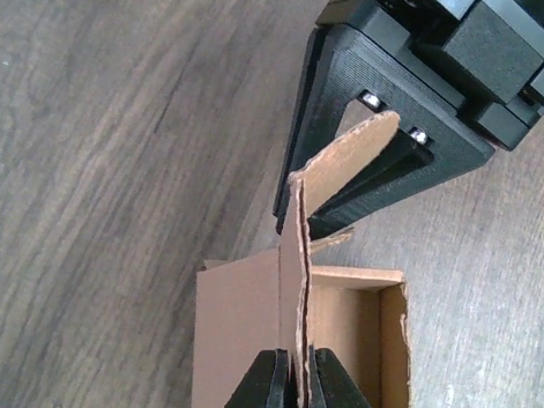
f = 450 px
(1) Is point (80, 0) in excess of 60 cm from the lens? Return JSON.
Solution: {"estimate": false}
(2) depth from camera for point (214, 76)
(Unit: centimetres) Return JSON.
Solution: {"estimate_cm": 31.6}
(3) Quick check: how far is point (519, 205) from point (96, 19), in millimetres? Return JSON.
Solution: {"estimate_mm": 320}
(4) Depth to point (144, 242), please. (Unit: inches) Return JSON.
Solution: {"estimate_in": 11.4}
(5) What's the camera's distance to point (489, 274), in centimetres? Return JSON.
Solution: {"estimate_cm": 28.1}
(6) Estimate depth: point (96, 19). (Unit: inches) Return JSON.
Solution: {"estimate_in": 12.9}
